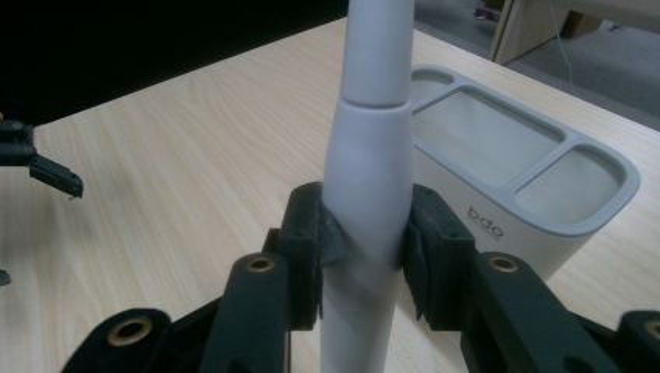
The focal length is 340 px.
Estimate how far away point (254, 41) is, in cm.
92.3
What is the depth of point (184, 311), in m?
0.243
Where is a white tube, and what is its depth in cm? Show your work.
Pixel: (368, 179)
Endpoints: (322, 186), (411, 186)
Apparent size = 411 - 322 = 89 px
Real size ≈ 2.2 cm
Distance = focal length * real size / apparent size = 340 * 2.2 / 89 = 8.4 cm
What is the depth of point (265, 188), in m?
0.319
